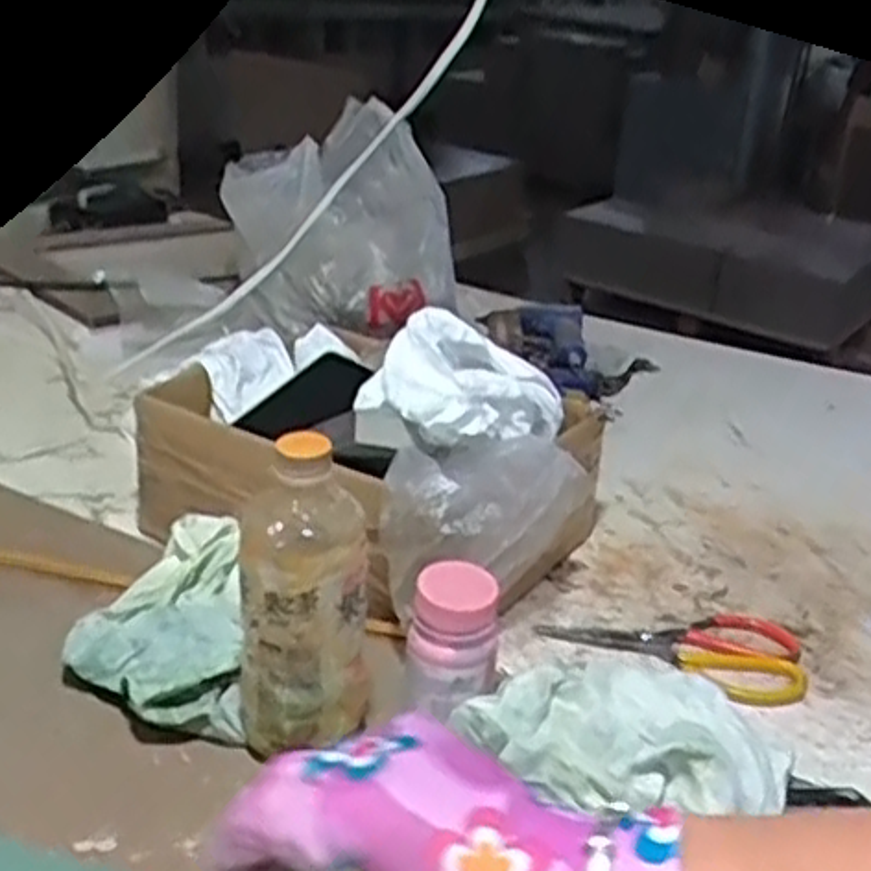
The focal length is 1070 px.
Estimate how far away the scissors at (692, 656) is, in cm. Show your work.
Edge pixels: (536, 625), (800, 701)
Real size across the line of sight: about 20.5 cm
Size in the image = sqrt((800 - 536)^2 + (701 - 625)^2) = 275 px
Depth = focal length * real size / size in the image = 1070 * 20.5 / 275 = 79.8 cm
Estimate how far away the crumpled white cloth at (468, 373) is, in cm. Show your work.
Edge pixels: (355, 399), (562, 399)
Real size across the line of sight: about 16.0 cm
Size in the image = 562 - 355 = 207 px
Depth = focal length * real size / size in the image = 1070 * 16.0 / 207 = 82.7 cm
